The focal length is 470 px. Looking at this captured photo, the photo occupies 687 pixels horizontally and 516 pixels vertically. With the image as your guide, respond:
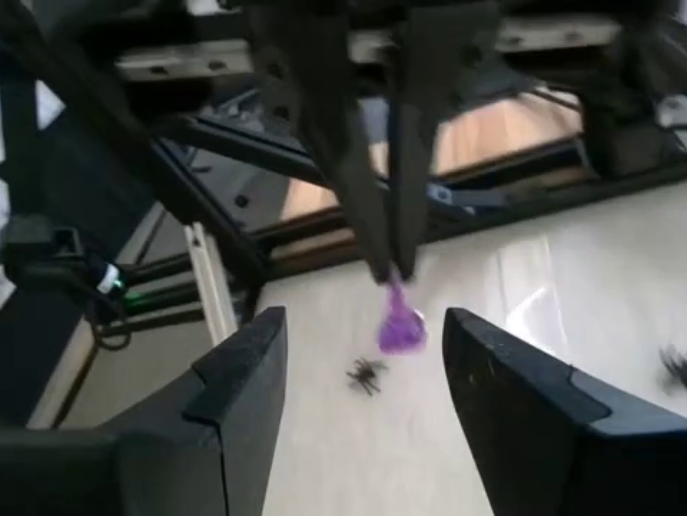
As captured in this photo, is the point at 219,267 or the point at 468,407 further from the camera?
the point at 219,267

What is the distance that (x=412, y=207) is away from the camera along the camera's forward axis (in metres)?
0.135

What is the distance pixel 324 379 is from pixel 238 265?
16.5cm

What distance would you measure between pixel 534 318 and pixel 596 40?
0.716 ft

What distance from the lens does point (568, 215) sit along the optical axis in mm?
381

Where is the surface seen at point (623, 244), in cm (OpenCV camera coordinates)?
(20.4, -1.0, 34.3)

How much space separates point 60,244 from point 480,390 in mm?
522

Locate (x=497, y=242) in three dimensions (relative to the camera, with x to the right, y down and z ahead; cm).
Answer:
(13.0, -1.3, 39.7)

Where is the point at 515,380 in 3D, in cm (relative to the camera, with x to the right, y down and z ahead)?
(2.8, 2.0, 7.6)

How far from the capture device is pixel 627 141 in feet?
1.111

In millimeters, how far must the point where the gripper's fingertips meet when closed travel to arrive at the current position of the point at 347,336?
303

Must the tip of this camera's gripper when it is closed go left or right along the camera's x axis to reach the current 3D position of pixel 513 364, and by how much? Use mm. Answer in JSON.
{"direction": "right", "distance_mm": 21}

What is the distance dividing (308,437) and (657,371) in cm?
24.0

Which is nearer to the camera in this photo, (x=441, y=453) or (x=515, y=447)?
(x=515, y=447)

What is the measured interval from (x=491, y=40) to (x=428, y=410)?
26.1cm

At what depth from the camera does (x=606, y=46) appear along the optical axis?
16.6 cm

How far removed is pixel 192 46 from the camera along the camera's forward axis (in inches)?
5.89

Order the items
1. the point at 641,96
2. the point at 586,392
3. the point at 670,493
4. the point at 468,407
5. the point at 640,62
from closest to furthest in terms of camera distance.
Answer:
the point at 670,493
the point at 586,392
the point at 468,407
the point at 640,62
the point at 641,96

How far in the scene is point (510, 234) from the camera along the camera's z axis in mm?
396

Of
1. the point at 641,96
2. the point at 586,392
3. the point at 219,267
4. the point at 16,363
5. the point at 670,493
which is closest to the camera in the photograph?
the point at 670,493

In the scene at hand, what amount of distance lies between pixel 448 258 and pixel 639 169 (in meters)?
0.158

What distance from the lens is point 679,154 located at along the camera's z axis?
1.139 ft

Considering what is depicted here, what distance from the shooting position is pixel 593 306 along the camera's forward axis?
0.325 meters

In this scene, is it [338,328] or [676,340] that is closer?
[676,340]

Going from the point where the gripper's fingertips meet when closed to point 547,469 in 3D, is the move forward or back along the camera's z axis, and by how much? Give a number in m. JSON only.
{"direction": "back", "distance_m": 0.041}

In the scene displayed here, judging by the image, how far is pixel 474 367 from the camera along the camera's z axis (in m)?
0.090

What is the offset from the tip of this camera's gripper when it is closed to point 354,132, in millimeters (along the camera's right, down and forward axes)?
(-4, -55, 26)
